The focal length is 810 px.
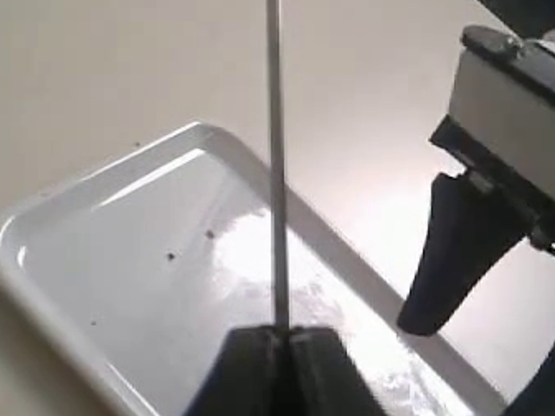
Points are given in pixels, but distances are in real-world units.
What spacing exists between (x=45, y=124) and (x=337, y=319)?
18.0cm

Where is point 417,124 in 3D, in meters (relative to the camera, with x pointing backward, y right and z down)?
(-0.644, 0.111, -0.066)

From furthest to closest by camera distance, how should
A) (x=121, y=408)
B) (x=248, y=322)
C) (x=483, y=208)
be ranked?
(x=248, y=322)
(x=121, y=408)
(x=483, y=208)

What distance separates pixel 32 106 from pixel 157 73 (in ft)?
0.33

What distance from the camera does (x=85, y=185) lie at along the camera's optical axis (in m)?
0.38

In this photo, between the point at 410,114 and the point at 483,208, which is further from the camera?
the point at 410,114

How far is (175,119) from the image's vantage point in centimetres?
46.7

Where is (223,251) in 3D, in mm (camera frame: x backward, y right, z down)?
(-416, -27, 22)

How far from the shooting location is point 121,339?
1.131 feet

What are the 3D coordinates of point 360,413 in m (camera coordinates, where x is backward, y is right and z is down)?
(-0.091, 0.009, 0.023)

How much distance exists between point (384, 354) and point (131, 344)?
0.15 m

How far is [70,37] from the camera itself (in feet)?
1.51

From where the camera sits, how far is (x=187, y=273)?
39.1cm

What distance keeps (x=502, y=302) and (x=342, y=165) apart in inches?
5.49

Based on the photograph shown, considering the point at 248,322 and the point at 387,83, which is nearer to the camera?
the point at 248,322

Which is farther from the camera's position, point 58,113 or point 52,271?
point 58,113

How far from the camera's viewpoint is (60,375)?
1.045 feet

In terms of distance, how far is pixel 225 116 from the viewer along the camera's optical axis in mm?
499

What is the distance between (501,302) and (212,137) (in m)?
0.23

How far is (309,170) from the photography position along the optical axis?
514mm

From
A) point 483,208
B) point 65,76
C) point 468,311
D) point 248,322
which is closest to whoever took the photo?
point 483,208

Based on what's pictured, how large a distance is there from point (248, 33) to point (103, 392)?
334mm

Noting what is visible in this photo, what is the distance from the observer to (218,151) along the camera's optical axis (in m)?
0.47
